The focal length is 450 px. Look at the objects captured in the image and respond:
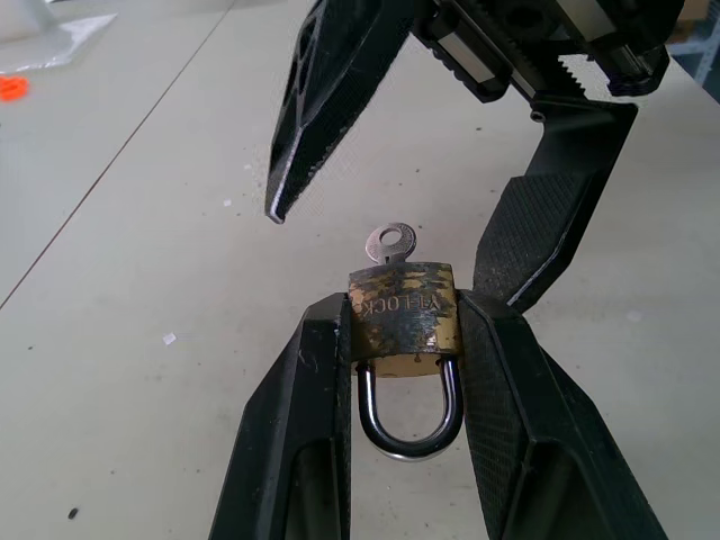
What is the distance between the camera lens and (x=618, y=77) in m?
0.112

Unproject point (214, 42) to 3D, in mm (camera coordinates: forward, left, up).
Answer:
(441, 146, 230)

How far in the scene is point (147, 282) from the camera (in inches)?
8.72

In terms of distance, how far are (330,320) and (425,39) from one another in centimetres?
8.9

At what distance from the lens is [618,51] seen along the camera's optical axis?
106 mm

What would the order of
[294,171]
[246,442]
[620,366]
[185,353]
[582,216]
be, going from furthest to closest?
[185,353] > [620,366] > [582,216] > [294,171] > [246,442]

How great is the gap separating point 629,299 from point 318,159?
14.8 centimetres

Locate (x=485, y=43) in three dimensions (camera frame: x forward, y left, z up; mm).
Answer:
(123, -35, 64)

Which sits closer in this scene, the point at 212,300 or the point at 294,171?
the point at 294,171

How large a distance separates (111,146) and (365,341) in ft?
1.035

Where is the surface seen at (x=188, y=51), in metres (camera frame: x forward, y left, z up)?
(0.436, 0.170, 0.219)

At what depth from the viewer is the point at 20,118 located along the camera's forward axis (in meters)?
0.381

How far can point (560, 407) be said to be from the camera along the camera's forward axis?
0.062 meters

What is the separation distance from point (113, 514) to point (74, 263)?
0.478ft

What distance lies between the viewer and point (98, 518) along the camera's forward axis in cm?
14.9

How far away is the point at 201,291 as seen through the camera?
0.212 m

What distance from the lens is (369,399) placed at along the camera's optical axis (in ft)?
0.290

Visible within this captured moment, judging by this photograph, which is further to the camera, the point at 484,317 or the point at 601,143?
the point at 601,143

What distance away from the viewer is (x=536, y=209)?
119 mm

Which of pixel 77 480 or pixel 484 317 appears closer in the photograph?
pixel 484 317

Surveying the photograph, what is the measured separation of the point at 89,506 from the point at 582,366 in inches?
7.11

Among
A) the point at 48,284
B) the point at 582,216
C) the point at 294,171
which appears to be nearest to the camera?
the point at 294,171

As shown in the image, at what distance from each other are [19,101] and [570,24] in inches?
18.97
